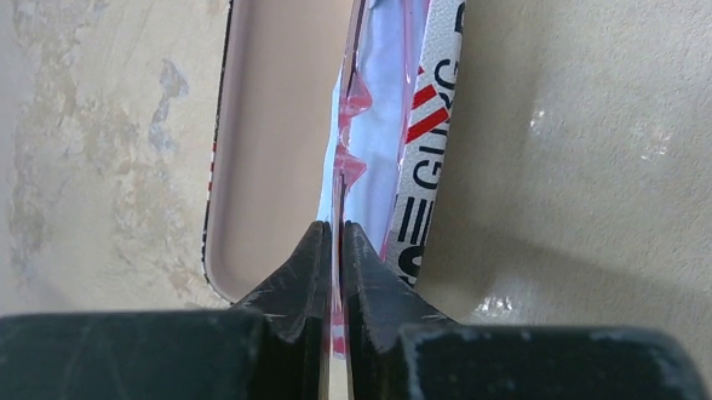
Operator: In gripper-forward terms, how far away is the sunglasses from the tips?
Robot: The sunglasses is 4.0 centimetres ahead.
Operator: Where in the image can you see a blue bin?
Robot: I don't see a blue bin.
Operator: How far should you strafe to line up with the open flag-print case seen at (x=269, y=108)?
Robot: Something like 3.0 centimetres to the left.
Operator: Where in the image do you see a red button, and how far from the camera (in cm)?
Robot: I can't spot any red button.
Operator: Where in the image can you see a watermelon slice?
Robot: No watermelon slice in view, so I can't say.
